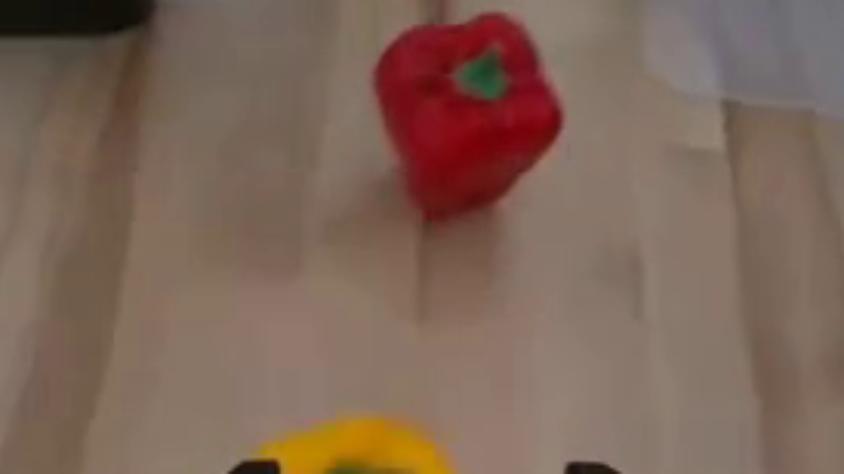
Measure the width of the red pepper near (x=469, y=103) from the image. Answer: 5.9 cm wide.
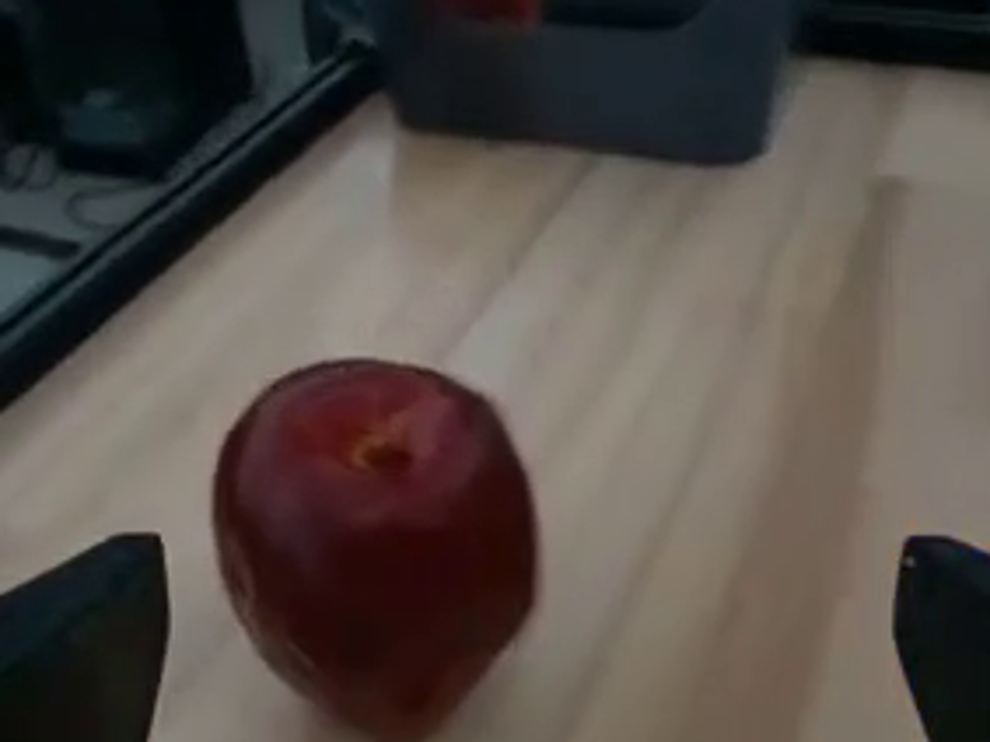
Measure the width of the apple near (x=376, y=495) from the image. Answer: 7.4 cm wide.
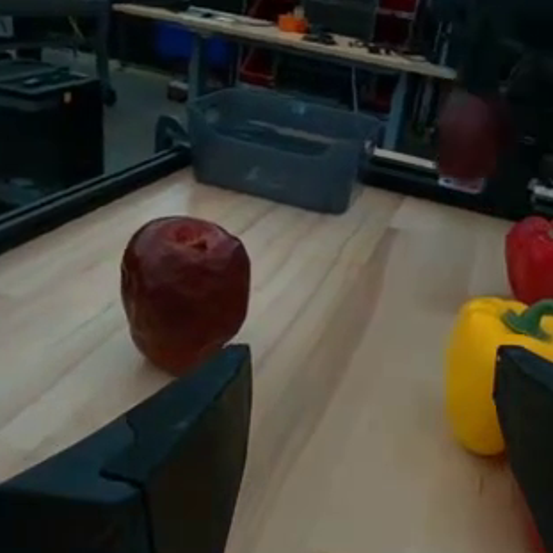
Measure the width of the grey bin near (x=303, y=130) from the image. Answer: 18.5 cm wide.
